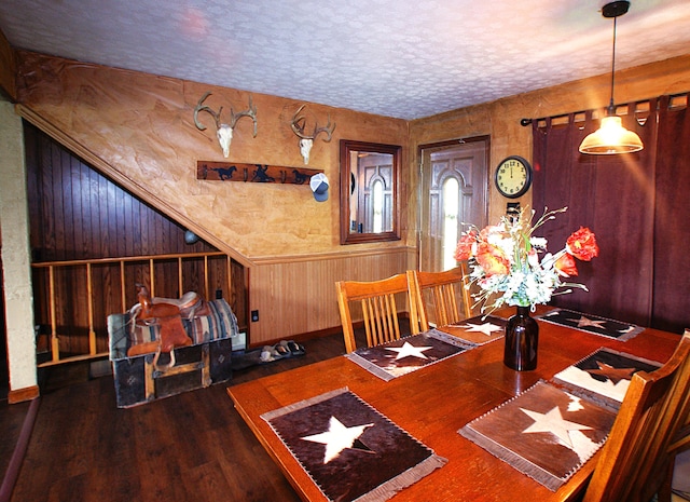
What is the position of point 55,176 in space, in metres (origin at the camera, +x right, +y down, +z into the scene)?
(-2.33, -0.60, 3.16)

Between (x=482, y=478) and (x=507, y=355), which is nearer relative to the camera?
(x=482, y=478)

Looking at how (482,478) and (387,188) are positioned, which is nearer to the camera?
(482,478)

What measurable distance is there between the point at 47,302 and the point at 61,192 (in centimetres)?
90

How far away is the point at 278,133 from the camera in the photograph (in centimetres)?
372

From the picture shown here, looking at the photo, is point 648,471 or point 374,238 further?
point 374,238

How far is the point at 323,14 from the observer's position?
2.07 metres

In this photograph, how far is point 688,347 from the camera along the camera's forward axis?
1018 millimetres

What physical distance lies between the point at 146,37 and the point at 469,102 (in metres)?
2.80

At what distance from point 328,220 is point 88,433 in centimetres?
265

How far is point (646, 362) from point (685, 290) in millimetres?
1419

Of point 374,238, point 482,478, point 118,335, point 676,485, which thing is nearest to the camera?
point 482,478

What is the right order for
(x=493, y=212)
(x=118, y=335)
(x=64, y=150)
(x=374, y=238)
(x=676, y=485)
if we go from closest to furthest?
1. (x=676, y=485)
2. (x=118, y=335)
3. (x=64, y=150)
4. (x=493, y=212)
5. (x=374, y=238)

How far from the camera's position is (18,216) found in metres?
2.63

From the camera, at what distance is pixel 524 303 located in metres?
1.54

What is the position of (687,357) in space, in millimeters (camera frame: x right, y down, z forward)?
(899, 280, 1032)

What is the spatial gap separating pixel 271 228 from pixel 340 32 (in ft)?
6.43

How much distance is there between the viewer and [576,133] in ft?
10.0

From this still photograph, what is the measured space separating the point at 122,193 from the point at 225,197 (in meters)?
0.87

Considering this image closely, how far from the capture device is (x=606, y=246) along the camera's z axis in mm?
2938

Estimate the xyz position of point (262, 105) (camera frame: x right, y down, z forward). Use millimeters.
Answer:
(-757, -1335, 3604)

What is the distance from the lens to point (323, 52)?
8.45 ft

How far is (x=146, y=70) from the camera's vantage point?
301cm
